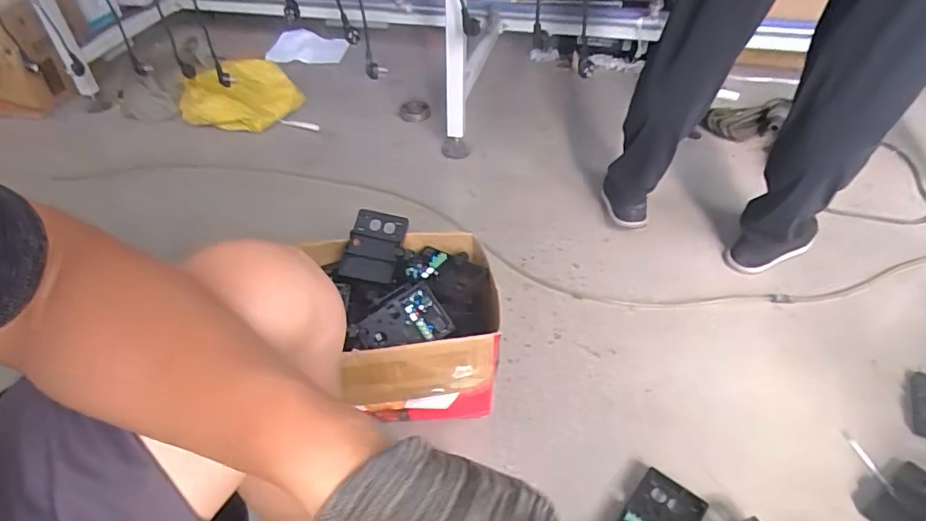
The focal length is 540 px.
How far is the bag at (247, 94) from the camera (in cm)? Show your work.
Edge pixels: (180, 97), (304, 97)
Real size ≈ 36.3 cm
Apparent size = 304 − 180 = 124 px
Distance from the camera = focal length × real size / apparent size = 540 × 36.3 / 124 = 158.1 cm
